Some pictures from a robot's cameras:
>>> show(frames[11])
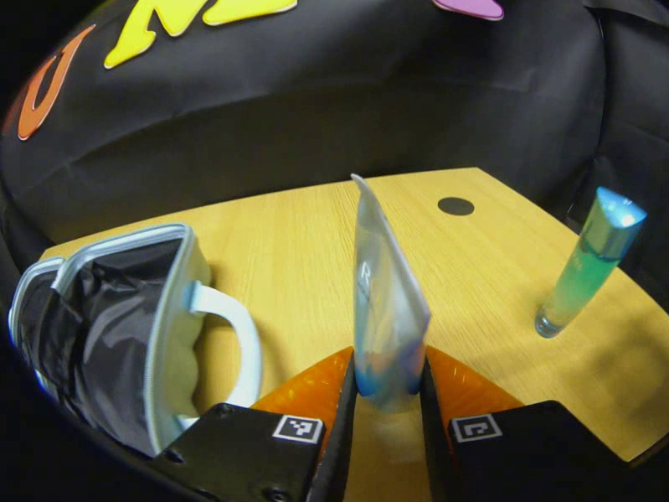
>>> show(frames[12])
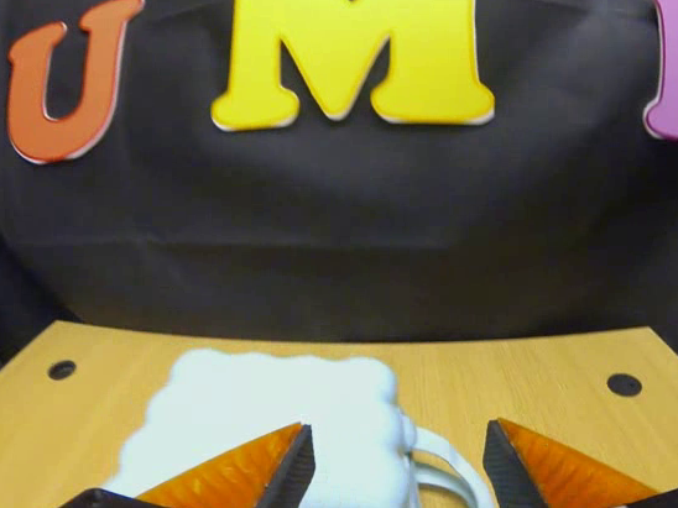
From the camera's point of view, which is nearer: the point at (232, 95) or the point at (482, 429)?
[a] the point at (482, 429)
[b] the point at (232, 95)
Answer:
[a]
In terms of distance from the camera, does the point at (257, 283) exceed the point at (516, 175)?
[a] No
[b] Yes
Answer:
[b]
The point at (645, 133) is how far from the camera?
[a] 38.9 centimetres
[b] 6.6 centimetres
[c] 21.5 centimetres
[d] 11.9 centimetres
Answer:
[a]
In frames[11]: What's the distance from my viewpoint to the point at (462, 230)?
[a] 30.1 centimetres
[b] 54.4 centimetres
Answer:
[a]
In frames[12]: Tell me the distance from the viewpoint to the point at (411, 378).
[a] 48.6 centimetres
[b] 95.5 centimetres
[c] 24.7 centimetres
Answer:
[a]
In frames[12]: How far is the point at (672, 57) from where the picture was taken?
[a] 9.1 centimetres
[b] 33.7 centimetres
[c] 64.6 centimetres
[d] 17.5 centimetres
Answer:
[b]
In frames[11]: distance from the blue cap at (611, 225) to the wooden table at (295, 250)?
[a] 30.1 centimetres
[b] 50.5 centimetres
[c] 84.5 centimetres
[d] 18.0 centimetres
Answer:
[a]
